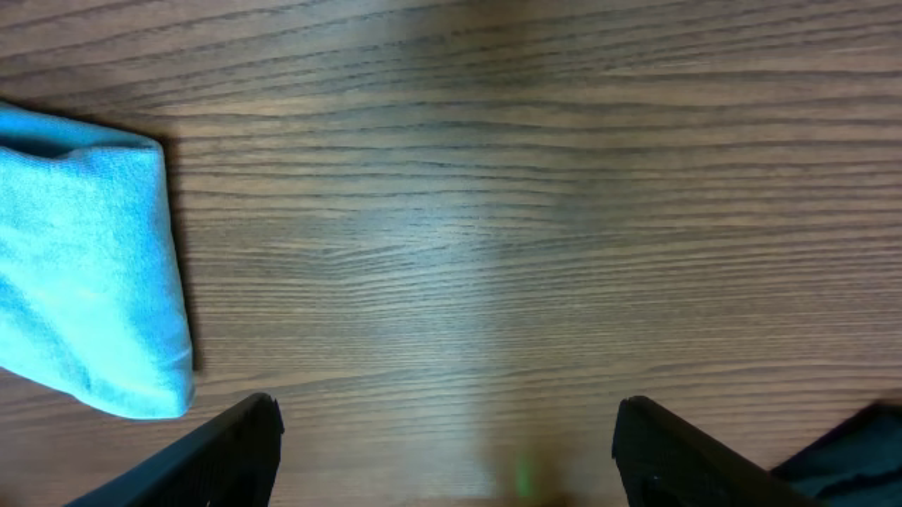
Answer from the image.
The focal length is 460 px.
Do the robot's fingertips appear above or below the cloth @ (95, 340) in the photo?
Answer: below
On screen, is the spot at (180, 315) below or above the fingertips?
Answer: above
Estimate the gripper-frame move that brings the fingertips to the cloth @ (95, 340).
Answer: 16.7 centimeters left, then 5.6 centimeters down, then 10.4 centimeters forward
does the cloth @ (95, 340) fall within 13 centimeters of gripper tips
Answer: no
